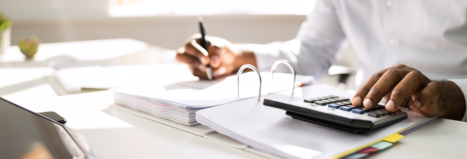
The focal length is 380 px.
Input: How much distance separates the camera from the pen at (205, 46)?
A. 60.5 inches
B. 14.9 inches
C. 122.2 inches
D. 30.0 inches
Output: D. 30.0 inches
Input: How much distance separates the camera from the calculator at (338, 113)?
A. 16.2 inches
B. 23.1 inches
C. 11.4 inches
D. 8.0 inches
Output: A. 16.2 inches
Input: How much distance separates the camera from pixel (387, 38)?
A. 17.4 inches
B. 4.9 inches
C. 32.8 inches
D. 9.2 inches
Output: C. 32.8 inches
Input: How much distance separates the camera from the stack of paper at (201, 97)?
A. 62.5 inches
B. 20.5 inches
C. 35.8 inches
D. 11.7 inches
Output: B. 20.5 inches
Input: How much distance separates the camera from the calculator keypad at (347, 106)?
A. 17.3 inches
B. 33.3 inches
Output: A. 17.3 inches
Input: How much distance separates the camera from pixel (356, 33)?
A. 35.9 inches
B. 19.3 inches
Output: A. 35.9 inches
